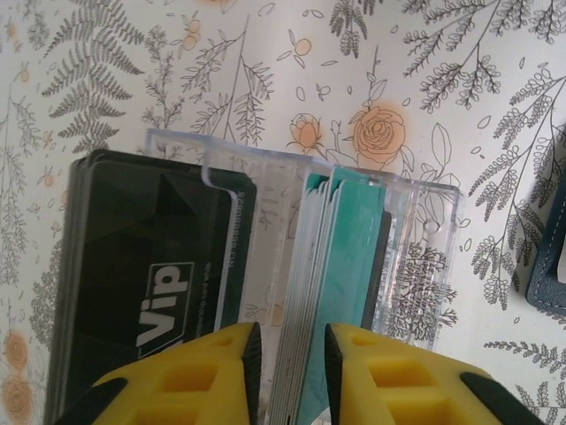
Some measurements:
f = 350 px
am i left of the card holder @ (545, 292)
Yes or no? yes
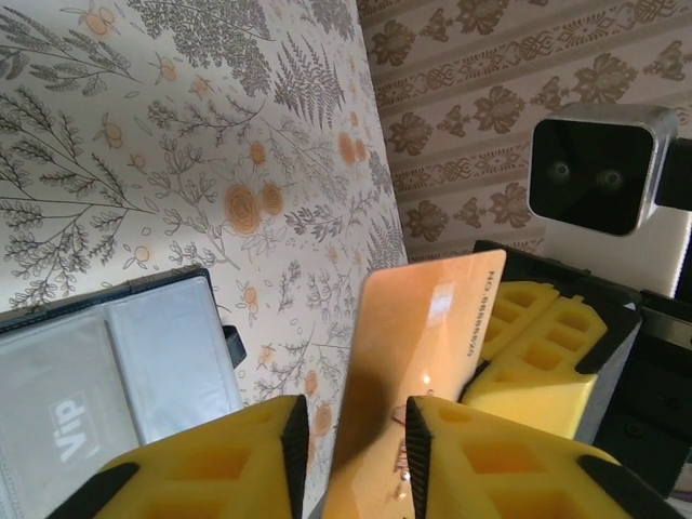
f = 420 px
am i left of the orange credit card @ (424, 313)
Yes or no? yes
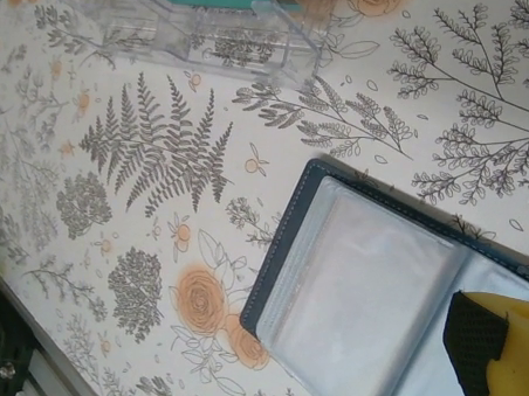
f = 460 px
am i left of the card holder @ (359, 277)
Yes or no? yes
